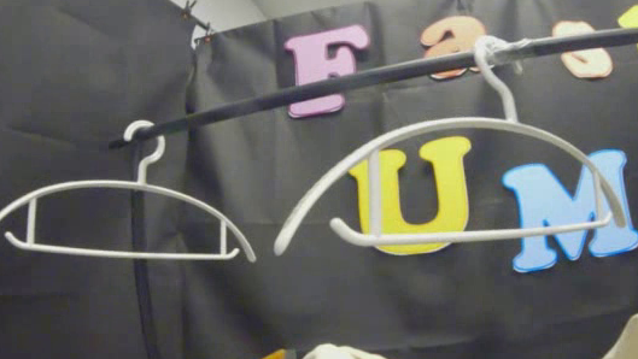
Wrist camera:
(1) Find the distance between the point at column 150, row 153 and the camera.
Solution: approx. 56.5 cm
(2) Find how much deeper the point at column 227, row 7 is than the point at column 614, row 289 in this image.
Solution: approx. 142.0 cm
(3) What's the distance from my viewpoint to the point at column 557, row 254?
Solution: approx. 77.5 cm
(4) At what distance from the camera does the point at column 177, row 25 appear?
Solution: approx. 132.1 cm
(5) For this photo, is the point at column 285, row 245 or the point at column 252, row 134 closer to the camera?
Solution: the point at column 285, row 245
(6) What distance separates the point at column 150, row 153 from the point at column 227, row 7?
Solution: approx. 194.7 cm
